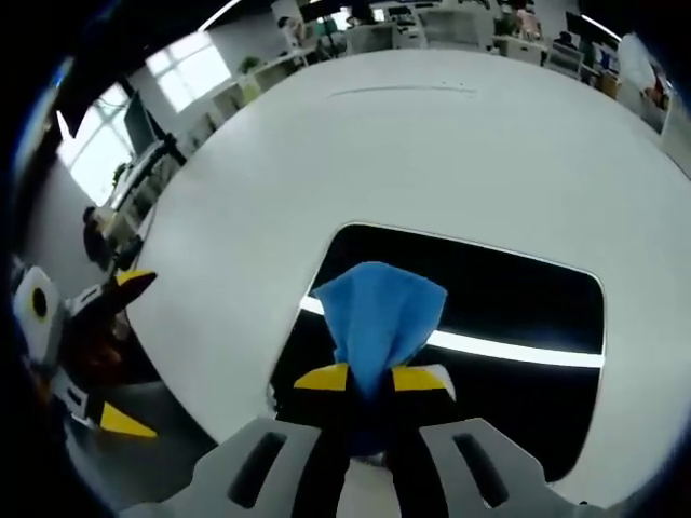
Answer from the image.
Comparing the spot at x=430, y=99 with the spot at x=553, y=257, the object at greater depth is the spot at x=430, y=99.
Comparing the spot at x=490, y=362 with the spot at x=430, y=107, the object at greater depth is the spot at x=430, y=107.
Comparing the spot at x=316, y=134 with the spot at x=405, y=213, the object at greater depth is the spot at x=316, y=134.
